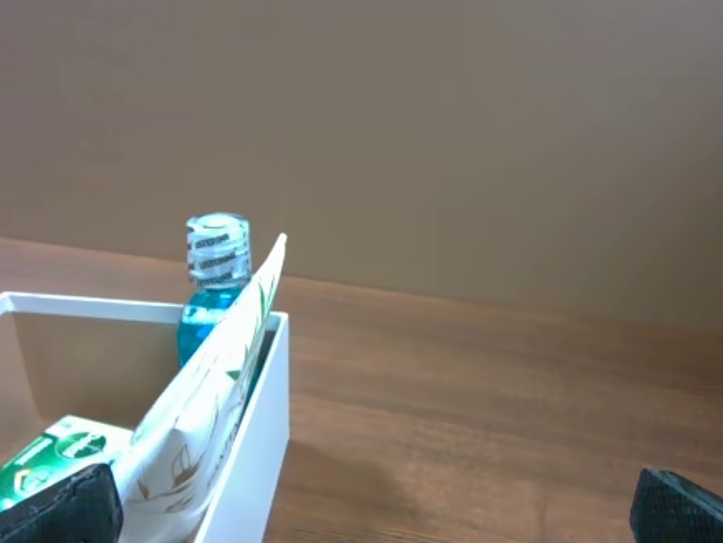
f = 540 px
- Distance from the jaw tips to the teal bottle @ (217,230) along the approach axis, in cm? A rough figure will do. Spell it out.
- eighteen centimetres
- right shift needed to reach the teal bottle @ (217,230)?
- nope
